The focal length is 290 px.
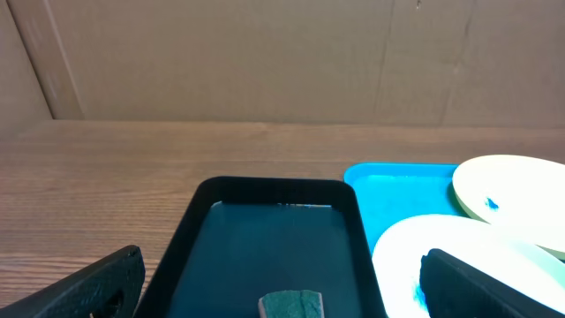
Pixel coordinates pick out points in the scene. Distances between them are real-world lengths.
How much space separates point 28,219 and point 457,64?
0.732 meters

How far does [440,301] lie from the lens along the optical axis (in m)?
0.085

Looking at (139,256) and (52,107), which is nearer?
(139,256)

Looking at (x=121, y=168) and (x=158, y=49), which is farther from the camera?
(x=158, y=49)

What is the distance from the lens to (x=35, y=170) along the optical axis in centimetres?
45.5

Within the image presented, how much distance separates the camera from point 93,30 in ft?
1.839

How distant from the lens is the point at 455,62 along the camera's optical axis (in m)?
0.548

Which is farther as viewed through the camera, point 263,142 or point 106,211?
point 263,142

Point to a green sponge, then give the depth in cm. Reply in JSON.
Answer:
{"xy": [291, 304], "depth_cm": 22.6}

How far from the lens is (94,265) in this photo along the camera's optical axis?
7.5cm

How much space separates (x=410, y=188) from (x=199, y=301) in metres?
0.309

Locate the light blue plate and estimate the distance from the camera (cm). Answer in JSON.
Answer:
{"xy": [398, 256], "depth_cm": 28.9}

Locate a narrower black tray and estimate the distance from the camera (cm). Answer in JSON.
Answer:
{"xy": [203, 220], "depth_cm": 34.4}

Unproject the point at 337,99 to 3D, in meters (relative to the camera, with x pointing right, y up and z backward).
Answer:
(0.112, 0.126, -0.599)

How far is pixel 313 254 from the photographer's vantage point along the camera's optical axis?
0.995 ft

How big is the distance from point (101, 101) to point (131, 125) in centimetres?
10.0

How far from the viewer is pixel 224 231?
332mm

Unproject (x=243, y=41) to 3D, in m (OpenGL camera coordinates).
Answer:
(-0.079, 0.228, -0.553)

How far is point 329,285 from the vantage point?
27.1 centimetres

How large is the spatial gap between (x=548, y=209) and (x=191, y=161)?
50.7 cm
